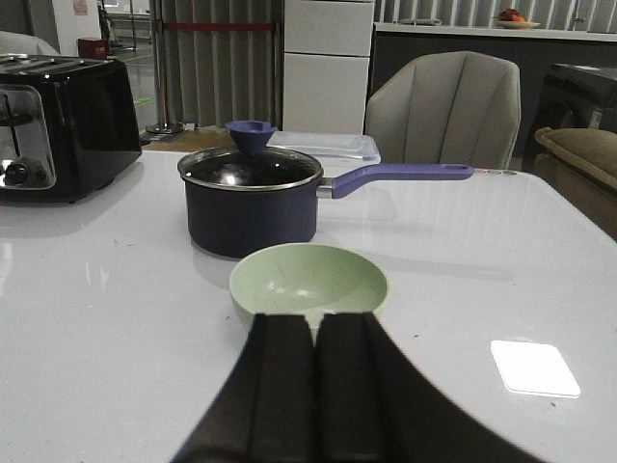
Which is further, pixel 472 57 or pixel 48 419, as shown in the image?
pixel 472 57

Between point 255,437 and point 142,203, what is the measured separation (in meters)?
0.649

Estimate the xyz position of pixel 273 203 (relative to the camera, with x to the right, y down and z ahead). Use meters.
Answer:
(-0.035, -0.019, 0.522)

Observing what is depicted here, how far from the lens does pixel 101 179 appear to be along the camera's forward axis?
70.8cm

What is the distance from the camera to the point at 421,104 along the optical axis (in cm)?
155.4

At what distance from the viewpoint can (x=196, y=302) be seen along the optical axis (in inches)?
18.27

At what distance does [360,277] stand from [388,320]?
0.051m

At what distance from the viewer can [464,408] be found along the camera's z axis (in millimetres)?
354

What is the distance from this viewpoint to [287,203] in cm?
53.3

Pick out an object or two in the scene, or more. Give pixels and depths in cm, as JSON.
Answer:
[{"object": "green bowl", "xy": [310, 282], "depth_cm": 46.5}, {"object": "dark saucepan", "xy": [253, 203], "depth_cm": 51.5}]

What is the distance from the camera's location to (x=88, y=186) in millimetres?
674

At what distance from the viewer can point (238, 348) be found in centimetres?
40.5

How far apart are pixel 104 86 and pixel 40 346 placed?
1.458ft

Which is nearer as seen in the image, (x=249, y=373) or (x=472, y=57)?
(x=249, y=373)

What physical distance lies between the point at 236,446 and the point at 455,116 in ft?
5.171

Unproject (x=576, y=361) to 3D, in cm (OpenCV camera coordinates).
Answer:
(23.1, 12.0, 40.8)

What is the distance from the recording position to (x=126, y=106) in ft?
2.564

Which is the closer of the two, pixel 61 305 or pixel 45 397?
pixel 45 397
